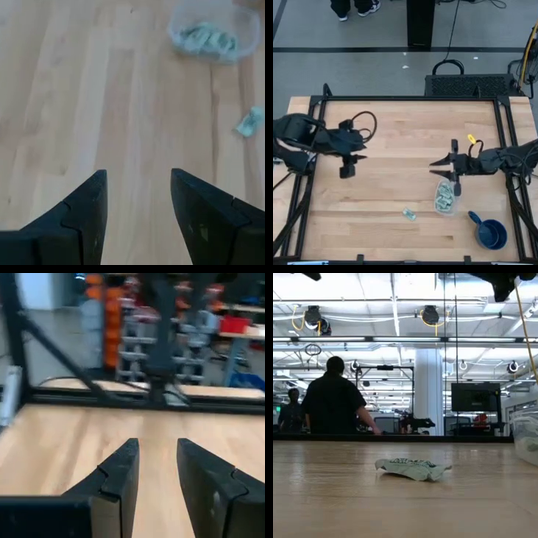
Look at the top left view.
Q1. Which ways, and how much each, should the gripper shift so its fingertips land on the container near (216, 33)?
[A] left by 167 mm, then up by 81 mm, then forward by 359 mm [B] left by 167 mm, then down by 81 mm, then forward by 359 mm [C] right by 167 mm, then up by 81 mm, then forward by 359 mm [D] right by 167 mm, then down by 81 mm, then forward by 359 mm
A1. [C] right by 167 mm, then up by 81 mm, then forward by 359 mm

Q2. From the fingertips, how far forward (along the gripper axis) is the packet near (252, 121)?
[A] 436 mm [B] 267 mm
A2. [B] 267 mm

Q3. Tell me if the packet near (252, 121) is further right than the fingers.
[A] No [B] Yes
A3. [B] Yes

